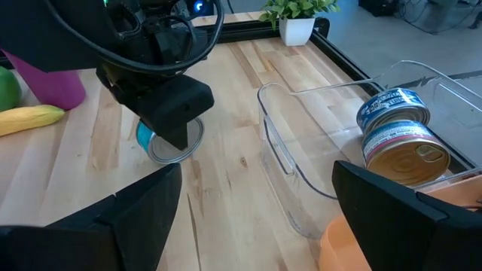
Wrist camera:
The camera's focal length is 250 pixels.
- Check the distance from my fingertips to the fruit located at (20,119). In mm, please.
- ~436 millimetres
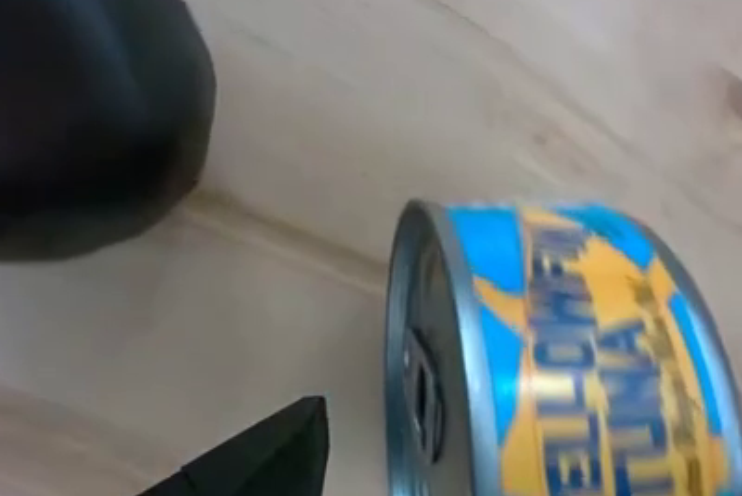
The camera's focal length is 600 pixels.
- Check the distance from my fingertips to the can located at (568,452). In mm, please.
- ~41 millimetres
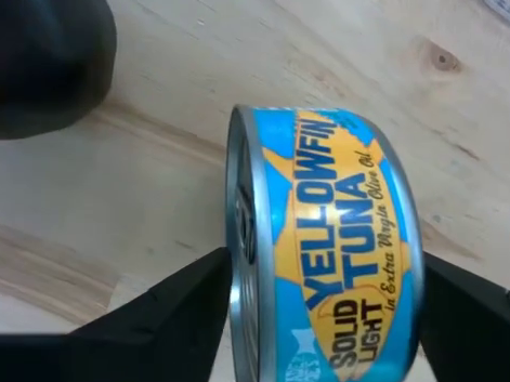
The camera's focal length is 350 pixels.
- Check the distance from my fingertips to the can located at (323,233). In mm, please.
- ~42 millimetres
